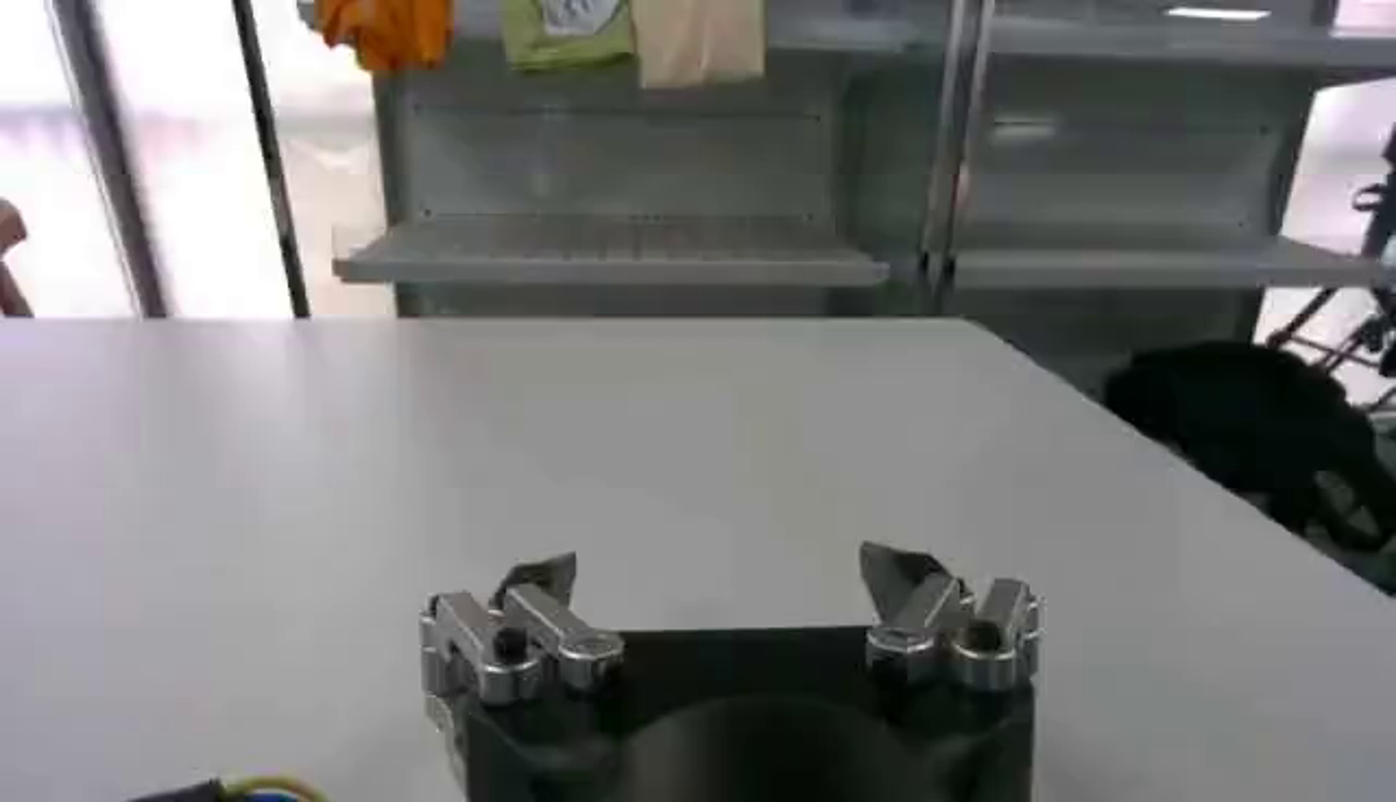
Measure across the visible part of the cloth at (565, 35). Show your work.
Real size ≈ 18.5 cm
Edge pixels: (504, 35), (633, 35)
Size in the image = 633 − 504 = 129 px
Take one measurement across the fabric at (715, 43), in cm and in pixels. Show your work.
Real size ≈ 18.7 cm
Edge pixels: (638, 43), (764, 43)
Size in the image = 764 − 638 = 126 px
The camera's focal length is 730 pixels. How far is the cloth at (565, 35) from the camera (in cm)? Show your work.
Distance = focal length × real size ÷ size in the image = 730 × 18.5 ÷ 129 = 104.7 cm
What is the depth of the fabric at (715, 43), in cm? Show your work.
Distance = focal length × real size ÷ size in the image = 730 × 18.7 ÷ 126 = 108.3 cm
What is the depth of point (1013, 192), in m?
1.559
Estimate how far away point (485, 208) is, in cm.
149.9
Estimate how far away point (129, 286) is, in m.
1.748
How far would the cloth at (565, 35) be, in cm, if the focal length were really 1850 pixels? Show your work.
Distance = focal length × real size ÷ size in the image = 1850 × 18.5 ÷ 129 = 265.3 cm
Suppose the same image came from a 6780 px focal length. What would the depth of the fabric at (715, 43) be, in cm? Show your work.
Distance = focal length × real size ÷ size in the image = 6780 × 18.7 ÷ 126 = 1006.2 cm
